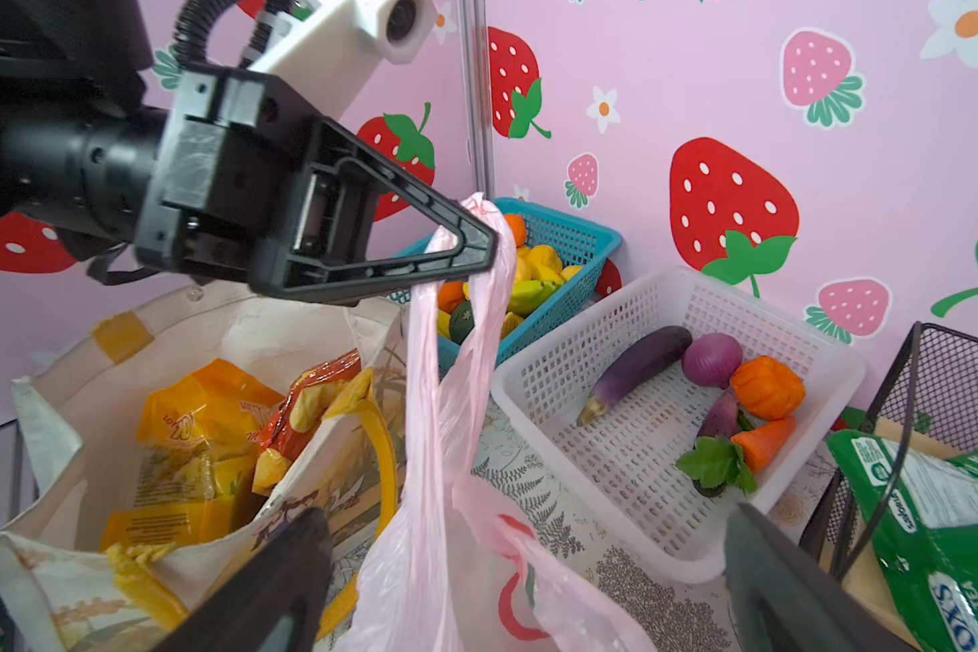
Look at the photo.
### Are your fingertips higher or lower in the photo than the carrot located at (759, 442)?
lower

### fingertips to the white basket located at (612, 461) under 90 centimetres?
yep

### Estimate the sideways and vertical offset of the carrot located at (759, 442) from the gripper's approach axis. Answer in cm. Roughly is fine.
right 24 centimetres and down 26 centimetres

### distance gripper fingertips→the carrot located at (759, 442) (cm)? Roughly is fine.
44 centimetres

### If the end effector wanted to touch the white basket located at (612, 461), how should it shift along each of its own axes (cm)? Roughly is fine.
right 10 centimetres, down 32 centimetres and forward 30 centimetres

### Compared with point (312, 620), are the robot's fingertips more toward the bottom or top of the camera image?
top

